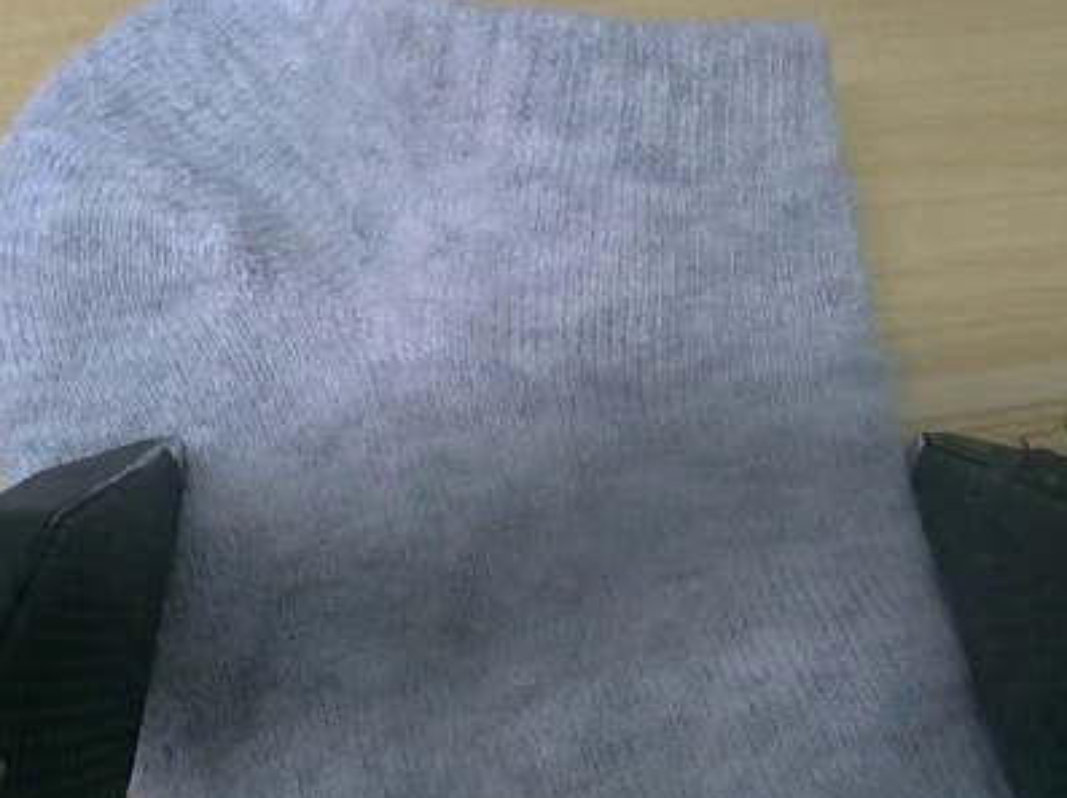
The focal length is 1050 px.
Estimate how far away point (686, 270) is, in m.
0.103
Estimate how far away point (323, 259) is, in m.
0.105
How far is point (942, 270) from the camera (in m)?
0.118
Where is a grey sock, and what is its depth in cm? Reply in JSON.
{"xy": [563, 710], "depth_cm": 8.9}
